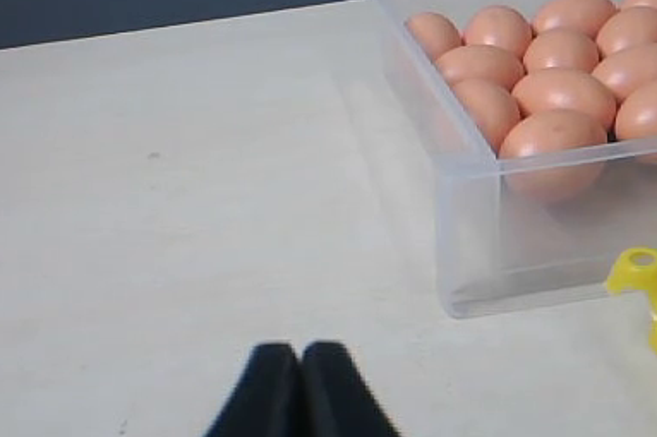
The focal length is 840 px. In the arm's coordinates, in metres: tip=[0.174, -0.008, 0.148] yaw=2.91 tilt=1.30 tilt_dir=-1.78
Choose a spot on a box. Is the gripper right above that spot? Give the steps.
Box: at (496, 239)
Going straight down, the gripper lands: below the picture
Gap right in the picture ≈ 0.076 m
Gap up in the picture ≈ 0.189 m
Picture right, in the arm's axes = (cos(yaw), sin(yaw)) = (cos(2.91), sin(2.91)) = (-0.973, 0.230)
Picture up, in the arm's axes = (-sin(yaw), cos(yaw)) = (-0.230, -0.973)
Move = gap right * picture right + gap up * picture up = 0.076 * (-0.973, 0.230) + 0.189 * (-0.230, -0.973) = (-0.117, -0.166) m
Goal = tip + move = (0.174, -0.008) + (-0.117, -0.166) = (0.057, -0.174) m
Length of the move = sqrt((-0.117)^2 + (-0.166)^2) = 0.203 m
Lined up (within 0.02 m)? 0.203 >= 0.02, so no
